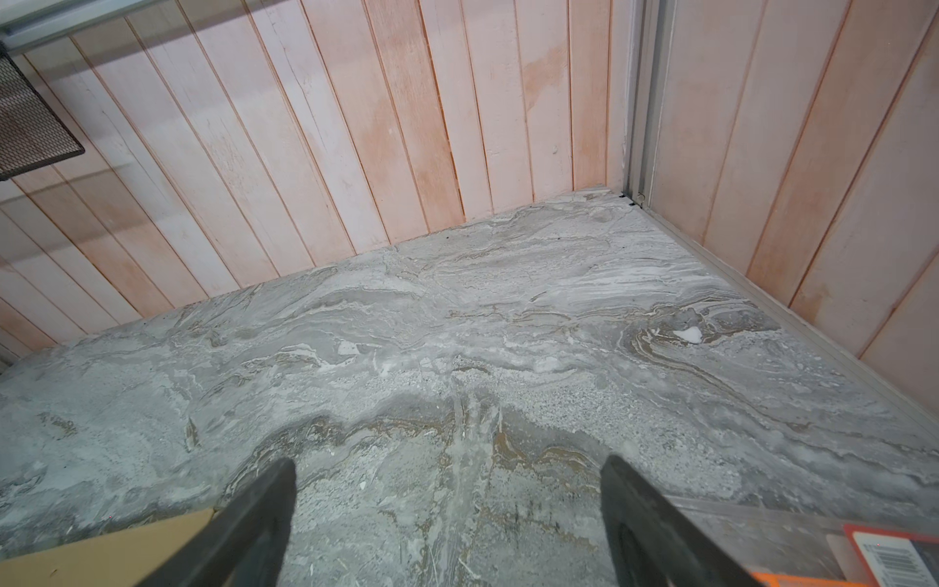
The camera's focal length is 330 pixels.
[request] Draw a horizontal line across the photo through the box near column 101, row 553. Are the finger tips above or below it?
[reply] In the photo, the finger tips are above the box near column 101, row 553.
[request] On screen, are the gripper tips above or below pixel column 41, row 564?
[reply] In the 2D image, the gripper tips are above pixel column 41, row 564.
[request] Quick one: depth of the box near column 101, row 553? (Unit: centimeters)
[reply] Approximately 23.1 cm.
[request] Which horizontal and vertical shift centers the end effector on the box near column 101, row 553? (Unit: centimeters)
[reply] Adjust 23.9 cm to the left and 17.3 cm down.
